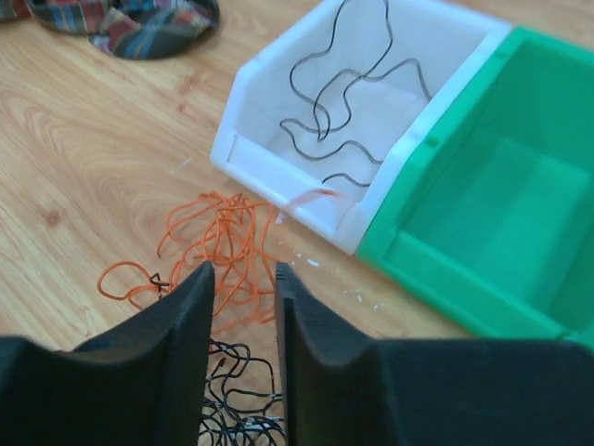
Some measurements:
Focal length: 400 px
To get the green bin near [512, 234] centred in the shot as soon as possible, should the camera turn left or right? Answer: right
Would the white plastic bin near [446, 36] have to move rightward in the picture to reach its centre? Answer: no
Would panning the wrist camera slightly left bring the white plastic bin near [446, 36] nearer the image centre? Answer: no
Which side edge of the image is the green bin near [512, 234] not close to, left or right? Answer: left
